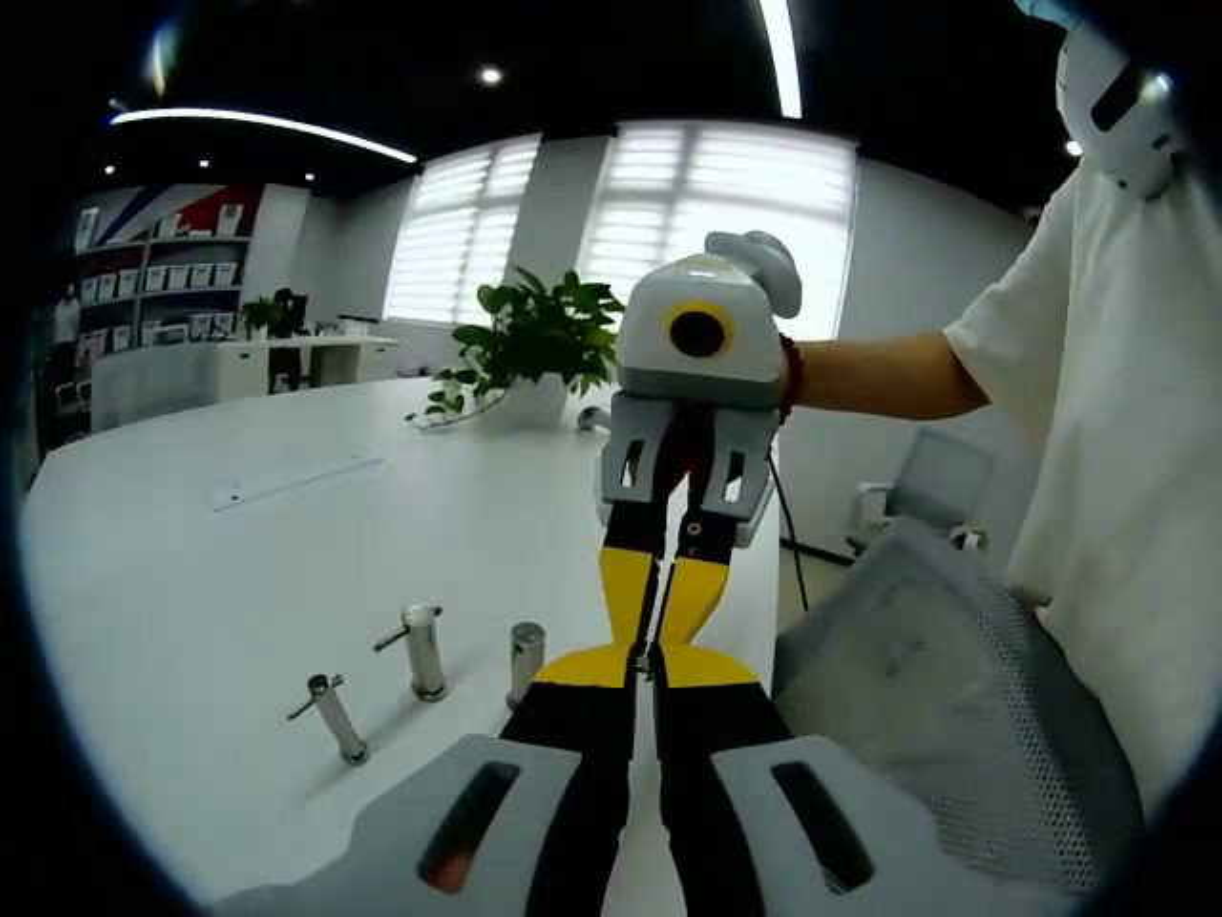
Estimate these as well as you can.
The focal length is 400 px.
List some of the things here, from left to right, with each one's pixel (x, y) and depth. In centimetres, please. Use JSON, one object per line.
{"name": "metal cylinder pin", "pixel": [419, 631], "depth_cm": 18.0}
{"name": "white window blind", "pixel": [461, 216], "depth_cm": 293.2}
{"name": "metal cylinder pin", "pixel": [527, 637], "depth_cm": 19.6}
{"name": "green potted plant", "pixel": [539, 344], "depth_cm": 80.1}
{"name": "white window blind", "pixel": [663, 188], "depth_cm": 227.8}
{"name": "gray mesh chair", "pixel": [942, 480], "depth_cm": 150.5}

